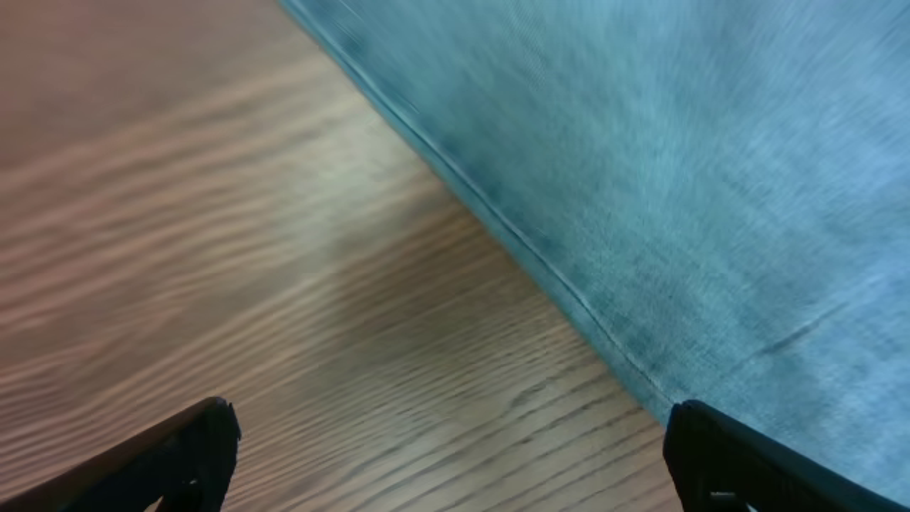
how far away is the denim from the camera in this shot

Roughly 184 mm

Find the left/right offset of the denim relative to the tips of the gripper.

Right by 85 mm

